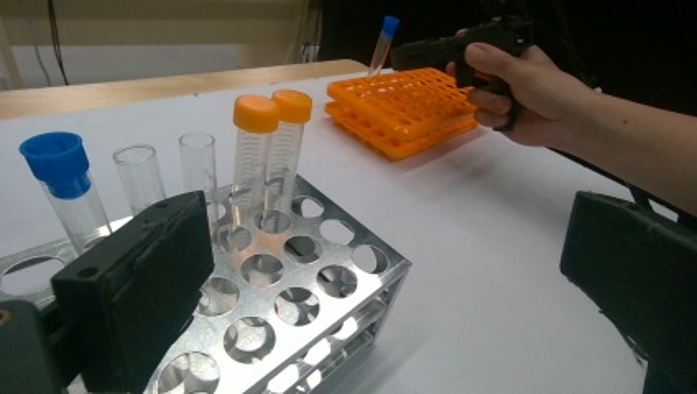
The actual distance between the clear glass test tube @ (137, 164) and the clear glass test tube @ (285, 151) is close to 7.0 cm.
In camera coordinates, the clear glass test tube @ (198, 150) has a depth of 15.6 cm.
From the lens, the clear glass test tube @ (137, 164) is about 13.8 cm away.
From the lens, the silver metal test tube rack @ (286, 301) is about 16.0 cm away.
